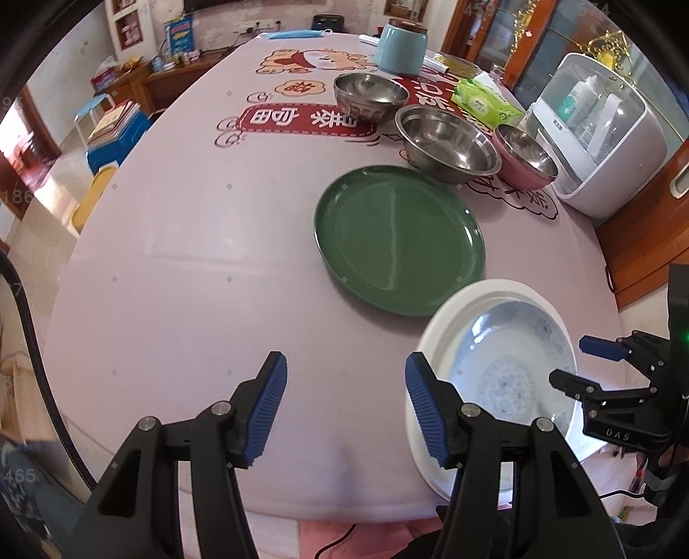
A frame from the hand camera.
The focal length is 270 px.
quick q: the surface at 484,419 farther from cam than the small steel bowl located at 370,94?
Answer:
No.
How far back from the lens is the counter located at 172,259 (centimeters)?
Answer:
~22.5cm.
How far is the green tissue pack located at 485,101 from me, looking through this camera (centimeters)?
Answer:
~34.8cm.
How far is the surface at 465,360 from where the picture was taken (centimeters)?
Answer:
~21.1cm.
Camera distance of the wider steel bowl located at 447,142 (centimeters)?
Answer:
~31.6cm.
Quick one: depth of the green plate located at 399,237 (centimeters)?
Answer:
~25.1cm.
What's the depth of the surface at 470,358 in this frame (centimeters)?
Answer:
~21.3cm.
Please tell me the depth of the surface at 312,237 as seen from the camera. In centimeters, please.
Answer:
~24.9cm.
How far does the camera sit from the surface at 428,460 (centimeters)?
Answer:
~16.7cm.
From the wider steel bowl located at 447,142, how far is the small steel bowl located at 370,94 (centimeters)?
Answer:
~13.5cm.
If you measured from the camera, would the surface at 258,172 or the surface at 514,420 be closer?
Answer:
The surface at 514,420.
